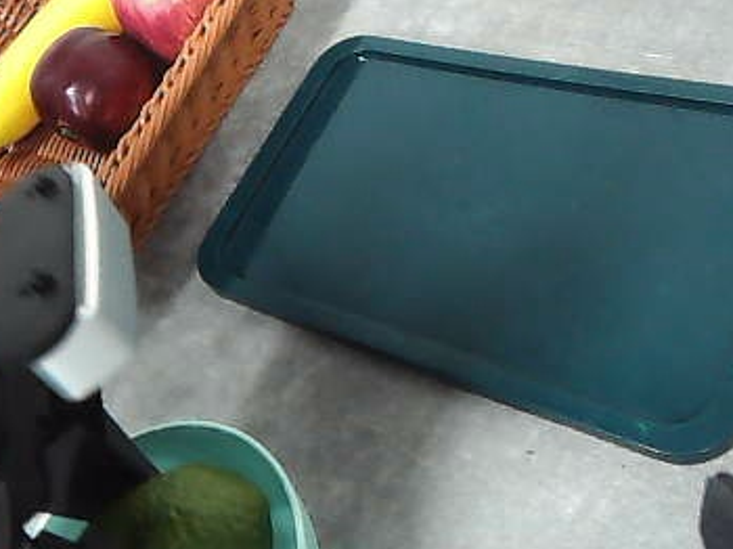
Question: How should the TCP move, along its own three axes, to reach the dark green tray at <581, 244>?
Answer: right by 0.094 m, down by 0.057 m, forward by 0.268 m

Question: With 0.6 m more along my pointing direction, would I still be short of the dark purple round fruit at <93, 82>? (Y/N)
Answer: N

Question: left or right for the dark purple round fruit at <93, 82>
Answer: left

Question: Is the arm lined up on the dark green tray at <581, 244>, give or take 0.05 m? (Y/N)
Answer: N

